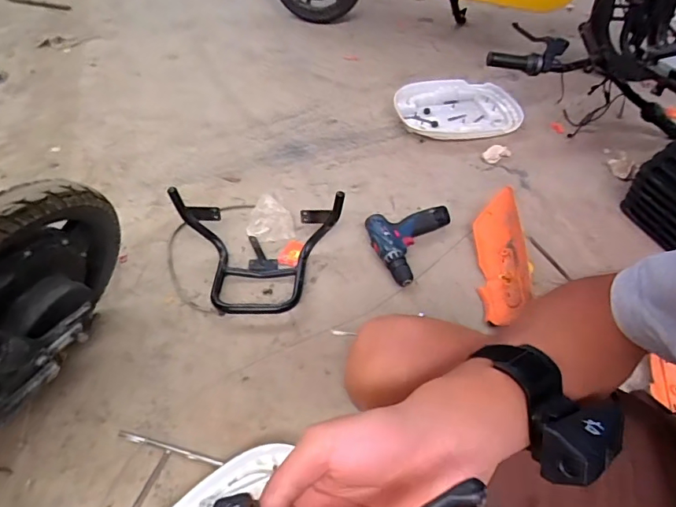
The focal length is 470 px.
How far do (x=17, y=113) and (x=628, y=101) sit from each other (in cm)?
172.8

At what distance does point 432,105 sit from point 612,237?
654 millimetres

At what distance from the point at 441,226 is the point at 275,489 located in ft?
2.855

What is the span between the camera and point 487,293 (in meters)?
0.938

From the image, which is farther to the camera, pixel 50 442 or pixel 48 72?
pixel 48 72

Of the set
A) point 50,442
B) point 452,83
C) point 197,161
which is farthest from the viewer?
point 452,83

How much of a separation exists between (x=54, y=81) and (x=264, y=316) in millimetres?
1105

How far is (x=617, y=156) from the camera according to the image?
4.018 ft

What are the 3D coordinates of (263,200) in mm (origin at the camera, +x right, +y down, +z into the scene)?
(-169, -122, 1099)

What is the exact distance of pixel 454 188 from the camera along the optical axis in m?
1.179

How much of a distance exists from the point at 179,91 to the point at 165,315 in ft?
2.687

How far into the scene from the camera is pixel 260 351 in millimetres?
863

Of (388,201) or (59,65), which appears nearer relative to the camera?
(388,201)

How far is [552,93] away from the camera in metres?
1.481

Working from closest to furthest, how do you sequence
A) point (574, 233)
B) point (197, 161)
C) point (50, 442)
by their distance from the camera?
point (50, 442), point (574, 233), point (197, 161)

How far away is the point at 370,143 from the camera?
1.295 meters

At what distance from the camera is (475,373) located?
1.009 feet

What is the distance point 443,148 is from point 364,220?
36.1 centimetres

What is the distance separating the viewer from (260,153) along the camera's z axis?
1.262 m

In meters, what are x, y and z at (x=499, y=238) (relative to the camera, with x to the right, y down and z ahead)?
(0.355, -0.034, 1.021)

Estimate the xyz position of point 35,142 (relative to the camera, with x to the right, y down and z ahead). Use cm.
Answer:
(-76.7, -28.3, 125.7)

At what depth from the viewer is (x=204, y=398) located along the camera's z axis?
31.90 inches
